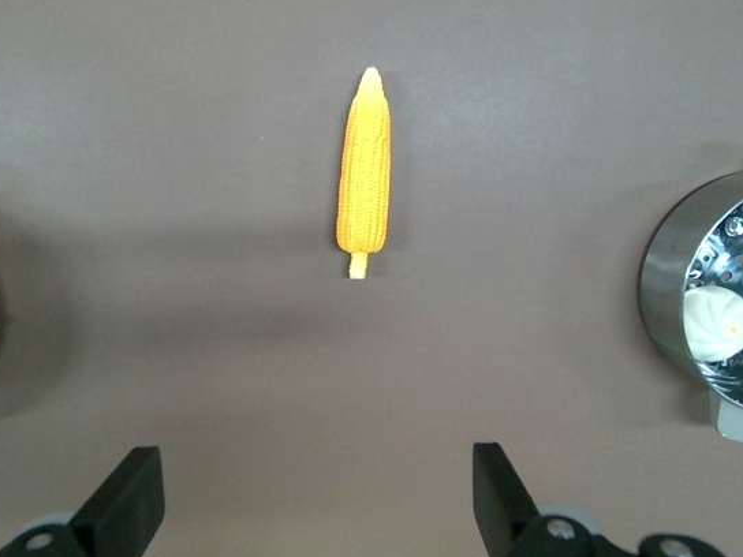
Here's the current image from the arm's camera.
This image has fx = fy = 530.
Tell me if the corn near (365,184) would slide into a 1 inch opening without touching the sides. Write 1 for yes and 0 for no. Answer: 0
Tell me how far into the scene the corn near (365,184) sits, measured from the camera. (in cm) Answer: 50.7 centimetres
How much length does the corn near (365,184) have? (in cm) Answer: 20.8 centimetres
